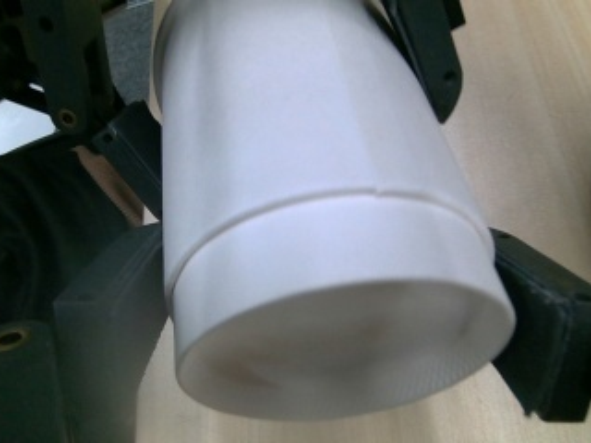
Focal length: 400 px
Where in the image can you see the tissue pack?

not in the image

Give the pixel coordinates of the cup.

318,229

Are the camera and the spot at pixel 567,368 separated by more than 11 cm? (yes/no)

no

